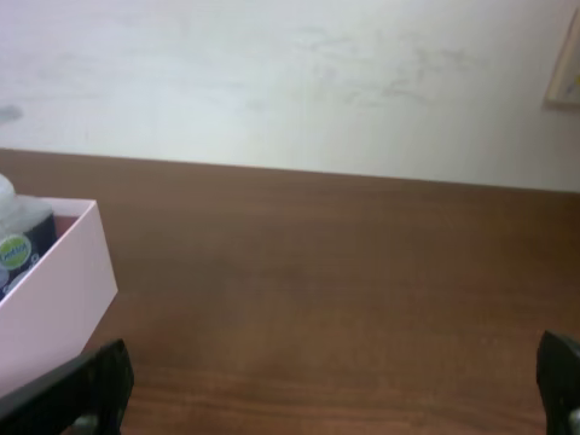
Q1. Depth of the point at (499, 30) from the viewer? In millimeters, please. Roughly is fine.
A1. 508 mm.

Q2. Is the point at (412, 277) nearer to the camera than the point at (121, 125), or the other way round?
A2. The point at (412, 277).

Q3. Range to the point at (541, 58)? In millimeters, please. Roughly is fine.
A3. 519 mm.

